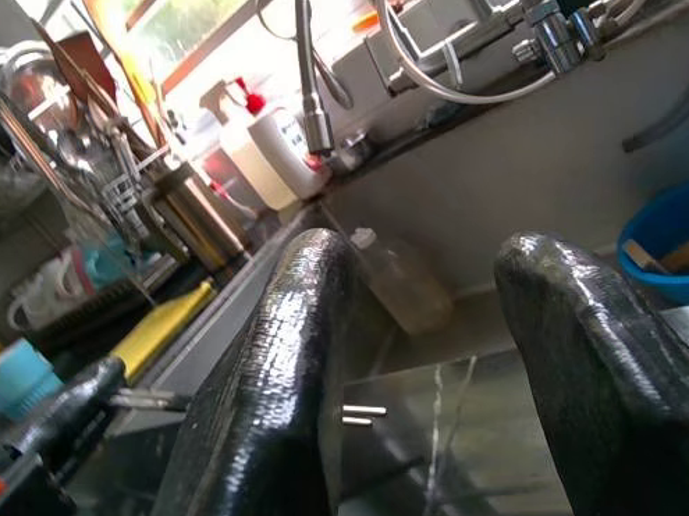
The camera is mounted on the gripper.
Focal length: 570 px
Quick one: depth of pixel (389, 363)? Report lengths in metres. 0.749
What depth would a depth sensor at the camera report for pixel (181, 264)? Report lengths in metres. 0.915
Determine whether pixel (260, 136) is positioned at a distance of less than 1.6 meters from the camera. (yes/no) yes
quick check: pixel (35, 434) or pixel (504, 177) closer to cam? pixel (35, 434)
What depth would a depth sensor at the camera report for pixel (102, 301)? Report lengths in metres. 0.878
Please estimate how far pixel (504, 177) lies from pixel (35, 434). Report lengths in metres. 0.531
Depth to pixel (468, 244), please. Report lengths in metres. 0.717
